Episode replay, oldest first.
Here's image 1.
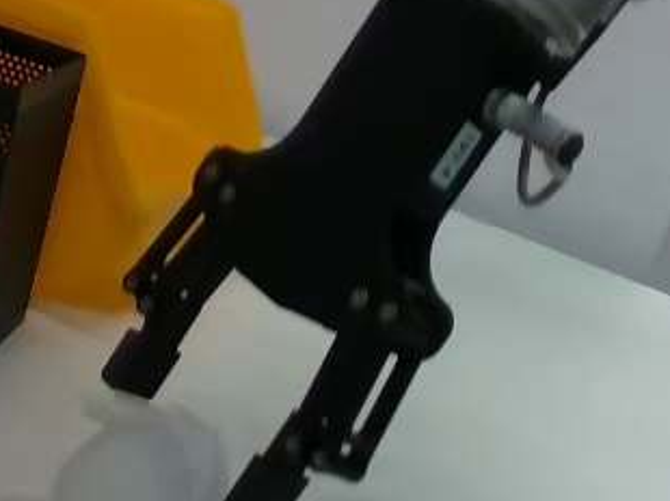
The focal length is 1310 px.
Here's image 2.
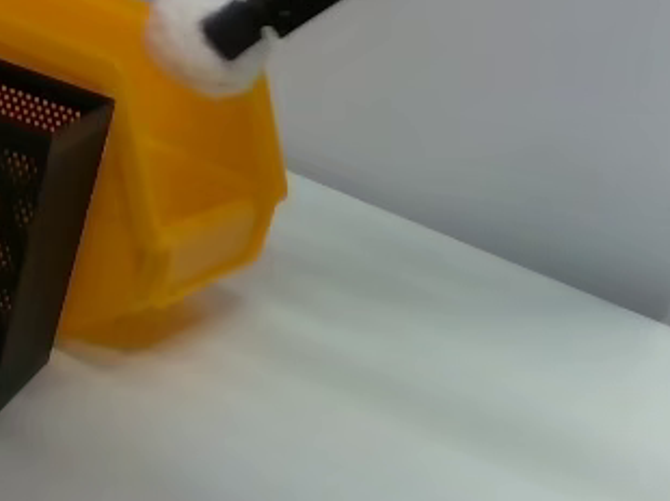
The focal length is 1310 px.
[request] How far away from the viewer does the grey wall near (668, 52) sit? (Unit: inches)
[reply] Roughly 34.1 inches
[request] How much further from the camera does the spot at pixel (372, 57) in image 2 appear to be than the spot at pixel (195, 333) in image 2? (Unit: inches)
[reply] Roughly 12.7 inches
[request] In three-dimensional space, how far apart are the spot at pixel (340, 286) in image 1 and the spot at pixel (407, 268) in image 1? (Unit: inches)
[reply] Roughly 0.8 inches
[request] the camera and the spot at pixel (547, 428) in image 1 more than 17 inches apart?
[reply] Yes
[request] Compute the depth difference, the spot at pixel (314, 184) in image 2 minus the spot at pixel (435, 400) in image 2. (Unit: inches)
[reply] Roughly 11.9 inches
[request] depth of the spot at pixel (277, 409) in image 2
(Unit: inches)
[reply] Roughly 21.6 inches
